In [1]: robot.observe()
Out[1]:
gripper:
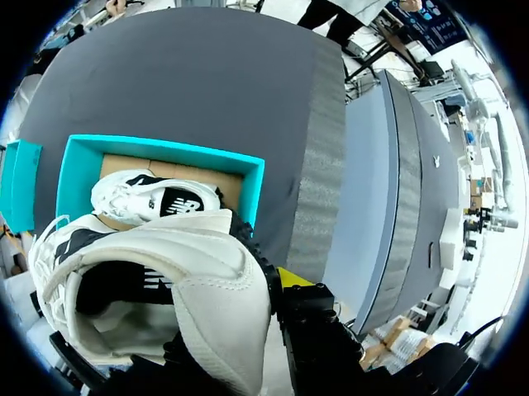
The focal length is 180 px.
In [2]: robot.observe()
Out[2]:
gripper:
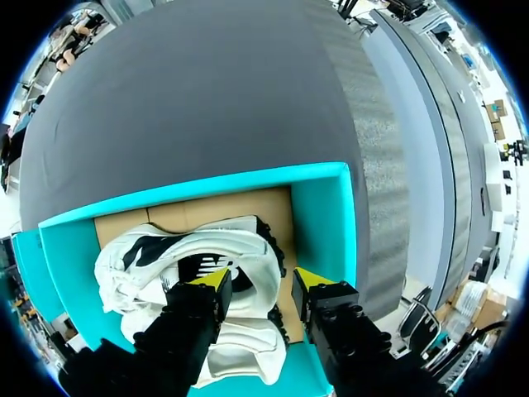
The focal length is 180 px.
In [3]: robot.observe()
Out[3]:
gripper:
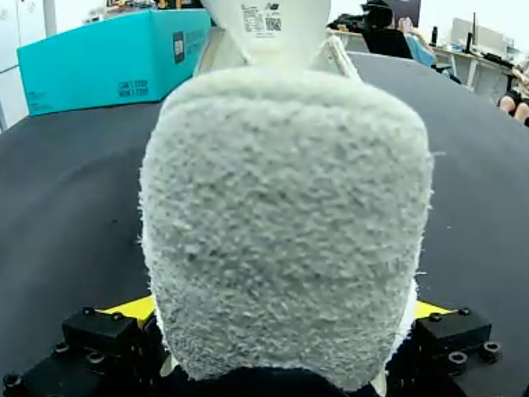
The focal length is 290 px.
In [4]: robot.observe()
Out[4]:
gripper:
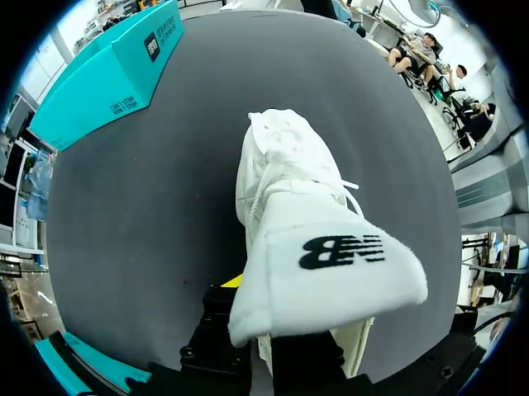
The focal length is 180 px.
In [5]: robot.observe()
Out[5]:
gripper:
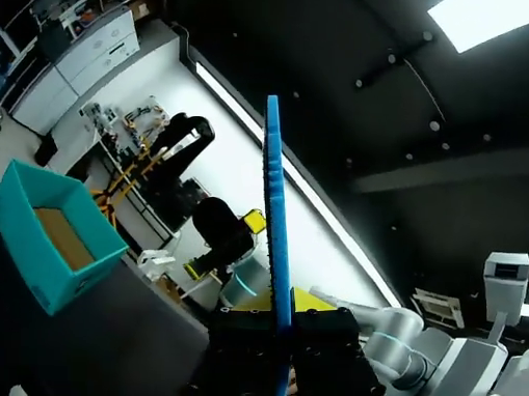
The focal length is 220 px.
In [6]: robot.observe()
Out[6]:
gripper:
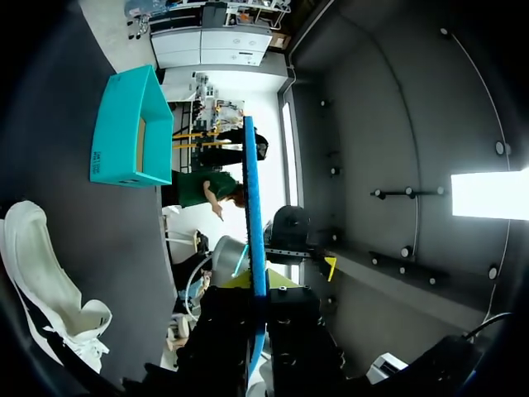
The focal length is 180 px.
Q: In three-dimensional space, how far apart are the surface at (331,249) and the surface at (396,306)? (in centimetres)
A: Around 166.4cm
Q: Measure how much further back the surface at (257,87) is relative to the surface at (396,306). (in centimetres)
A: Around 154.7cm
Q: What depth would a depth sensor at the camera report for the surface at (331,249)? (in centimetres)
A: Around 303.7cm
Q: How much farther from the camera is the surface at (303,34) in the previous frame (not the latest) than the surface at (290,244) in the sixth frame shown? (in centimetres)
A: 179.5cm
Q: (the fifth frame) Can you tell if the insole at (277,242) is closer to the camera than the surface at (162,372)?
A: Yes
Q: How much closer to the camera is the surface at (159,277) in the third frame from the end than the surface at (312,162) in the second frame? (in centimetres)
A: 7.6cm
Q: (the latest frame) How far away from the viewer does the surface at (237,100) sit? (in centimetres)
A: Around 315.8cm
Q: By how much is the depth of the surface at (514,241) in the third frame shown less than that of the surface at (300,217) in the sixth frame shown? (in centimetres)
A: 15.5cm
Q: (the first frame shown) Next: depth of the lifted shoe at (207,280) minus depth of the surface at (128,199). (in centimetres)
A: Around -15.7cm
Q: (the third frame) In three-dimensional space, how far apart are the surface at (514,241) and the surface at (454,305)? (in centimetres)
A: Around 9.4cm
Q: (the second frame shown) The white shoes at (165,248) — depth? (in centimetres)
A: Around 14.3cm
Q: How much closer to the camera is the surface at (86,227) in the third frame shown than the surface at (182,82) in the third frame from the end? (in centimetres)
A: 4.4cm
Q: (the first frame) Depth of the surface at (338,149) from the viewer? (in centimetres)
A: Around 42.9cm
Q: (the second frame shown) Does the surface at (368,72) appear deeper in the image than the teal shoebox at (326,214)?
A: Yes
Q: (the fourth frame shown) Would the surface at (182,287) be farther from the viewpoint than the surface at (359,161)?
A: No
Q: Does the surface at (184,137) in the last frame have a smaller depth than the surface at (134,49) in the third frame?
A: No
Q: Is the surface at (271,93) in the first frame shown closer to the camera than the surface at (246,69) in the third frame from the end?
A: No
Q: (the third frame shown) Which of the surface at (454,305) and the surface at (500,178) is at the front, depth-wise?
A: The surface at (454,305)
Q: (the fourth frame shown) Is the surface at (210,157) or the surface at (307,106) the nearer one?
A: The surface at (210,157)
